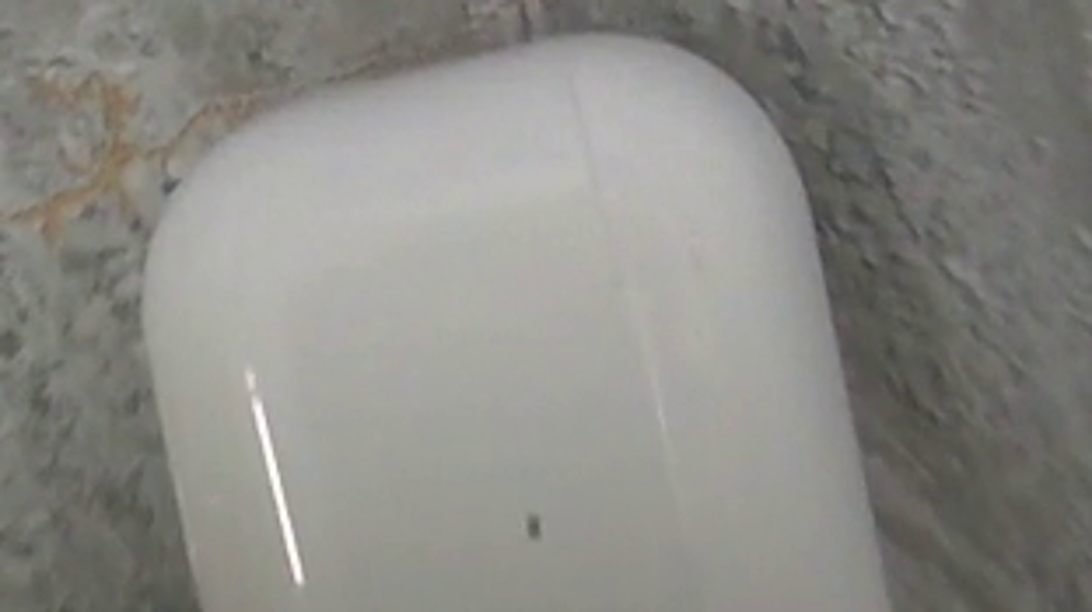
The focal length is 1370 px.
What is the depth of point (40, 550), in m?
0.103
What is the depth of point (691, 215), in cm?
8.3
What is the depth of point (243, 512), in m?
0.085
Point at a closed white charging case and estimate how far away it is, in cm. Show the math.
Position in the image: (526, 494)
Endpoints: (195, 580), (856, 442)
Size in the image = √((856 - 195)² + (580 - 442)²) = 675 px
True size ≈ 4.3 cm
Distance = focal length · true size / size in the image = 1370 · 4.3 / 675 = 8.7 cm
